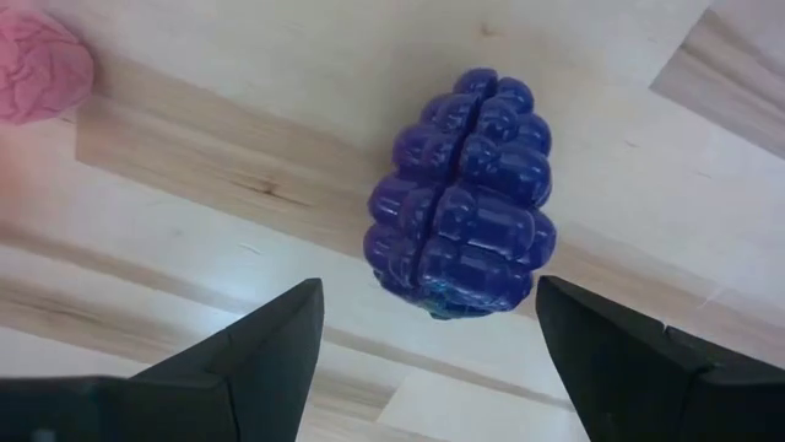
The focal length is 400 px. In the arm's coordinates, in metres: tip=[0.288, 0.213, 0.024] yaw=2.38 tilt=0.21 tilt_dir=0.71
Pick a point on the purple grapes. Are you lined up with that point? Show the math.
Purple grapes: pixel (464, 190)
Going straight down, the gripper lands at: (433, 291)
Gap right in the picture ≈ 0.005 m
Gap up in the picture ≈ 0.032 m
Picture right, in the arm's axes = (cos(yaw), sin(yaw)) = (cos(2.38), sin(2.38)) = (-0.724, 0.690)
Picture up, in the arm's axes = (-sin(yaw), cos(yaw)) = (-0.690, -0.724)
Move = gap right × picture right + gap up × picture up = 0.005 × (-0.724, 0.690) + 0.032 × (-0.690, -0.724) = (-0.026, -0.020) m
Target = tip + move = (0.288, 0.213) + (-0.026, -0.020) = (0.262, 0.193) m
Distance to move = √((-0.026)² + (-0.020)²) = 0.033 m
Lined up (within 0.02 m)? 0.033 ≥ 0.02, so no
